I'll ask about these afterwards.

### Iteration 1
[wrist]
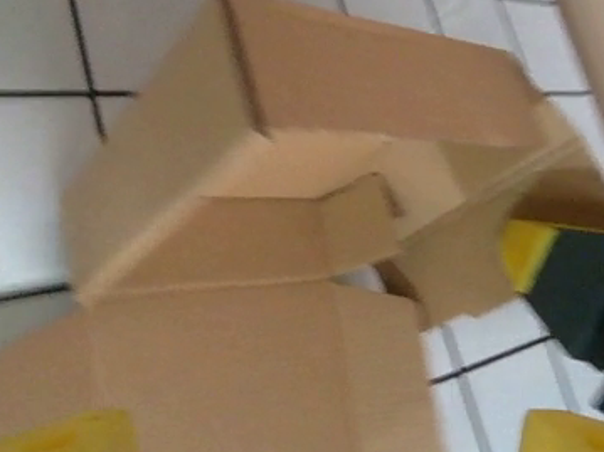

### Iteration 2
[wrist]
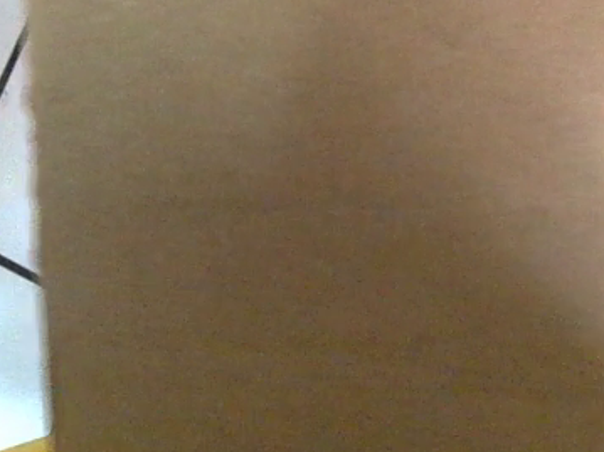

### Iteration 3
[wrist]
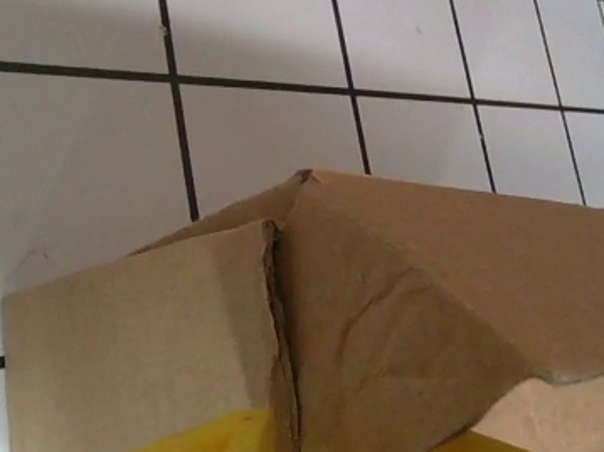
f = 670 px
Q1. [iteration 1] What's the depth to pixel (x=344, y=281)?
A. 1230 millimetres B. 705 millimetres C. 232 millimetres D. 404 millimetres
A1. D

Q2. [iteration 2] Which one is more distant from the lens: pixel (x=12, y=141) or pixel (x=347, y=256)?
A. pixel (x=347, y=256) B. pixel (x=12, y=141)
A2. B

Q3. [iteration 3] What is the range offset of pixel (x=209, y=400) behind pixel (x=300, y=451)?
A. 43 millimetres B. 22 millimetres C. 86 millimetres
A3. B

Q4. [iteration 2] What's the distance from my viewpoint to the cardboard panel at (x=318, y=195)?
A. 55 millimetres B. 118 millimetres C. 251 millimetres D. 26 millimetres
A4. A

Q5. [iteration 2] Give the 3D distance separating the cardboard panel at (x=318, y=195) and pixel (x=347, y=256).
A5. 6 millimetres

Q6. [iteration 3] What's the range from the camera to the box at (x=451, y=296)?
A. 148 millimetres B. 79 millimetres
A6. B

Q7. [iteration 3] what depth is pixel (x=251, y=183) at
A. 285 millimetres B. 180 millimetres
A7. A

